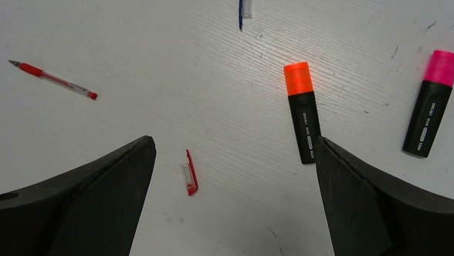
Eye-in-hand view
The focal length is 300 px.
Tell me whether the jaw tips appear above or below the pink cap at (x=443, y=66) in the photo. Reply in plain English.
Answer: In the photo, the jaw tips are below the pink cap at (x=443, y=66).
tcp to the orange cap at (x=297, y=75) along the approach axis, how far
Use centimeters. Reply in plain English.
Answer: The forward distance from the fingertips along the gripper's axis to the orange cap at (x=297, y=75) is 14.6 cm.
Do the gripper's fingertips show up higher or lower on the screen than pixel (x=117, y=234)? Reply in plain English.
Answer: In the picture, the gripper's fingertips appear higher than pixel (x=117, y=234).
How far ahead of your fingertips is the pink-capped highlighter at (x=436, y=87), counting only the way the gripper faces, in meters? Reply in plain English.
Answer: Only counting the approach direction, the pink-capped highlighter at (x=436, y=87) is forward of the fingertip plane by 0.122 m.
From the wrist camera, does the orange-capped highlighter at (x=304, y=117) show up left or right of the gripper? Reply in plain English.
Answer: Relative to the gripper, the orange-capped highlighter at (x=304, y=117) is on the right.
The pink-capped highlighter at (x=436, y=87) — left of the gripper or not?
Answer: No
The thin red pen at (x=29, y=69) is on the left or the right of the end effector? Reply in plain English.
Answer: To center on the thin red pen at (x=29, y=69), the arm must translate left.
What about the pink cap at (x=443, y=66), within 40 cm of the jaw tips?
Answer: Yes
